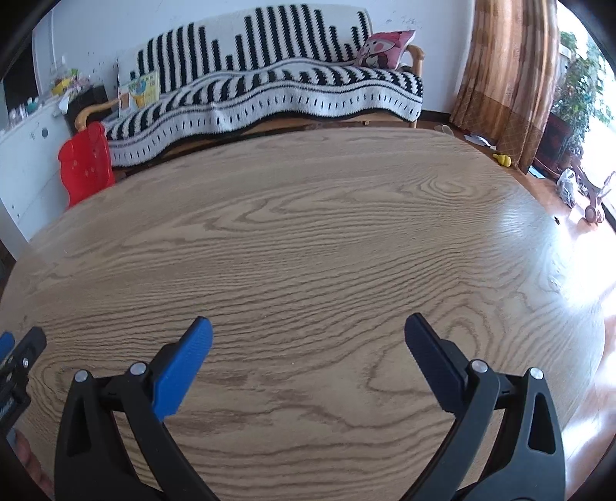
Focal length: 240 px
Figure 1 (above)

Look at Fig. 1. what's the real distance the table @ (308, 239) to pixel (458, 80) 231.3 cm.
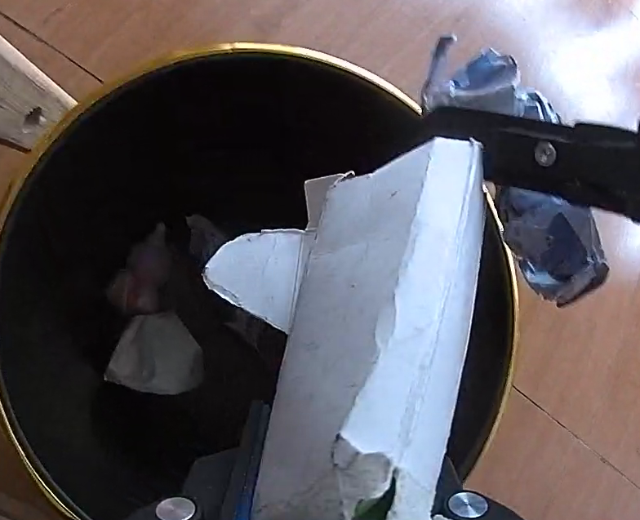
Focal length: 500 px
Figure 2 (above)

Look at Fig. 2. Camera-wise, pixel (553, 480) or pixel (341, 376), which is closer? Pixel (341, 376).
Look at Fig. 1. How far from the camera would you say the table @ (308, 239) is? 21.8 cm.
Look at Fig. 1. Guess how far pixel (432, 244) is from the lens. 20.9 cm.
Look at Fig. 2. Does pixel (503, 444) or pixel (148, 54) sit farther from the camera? Pixel (503, 444).
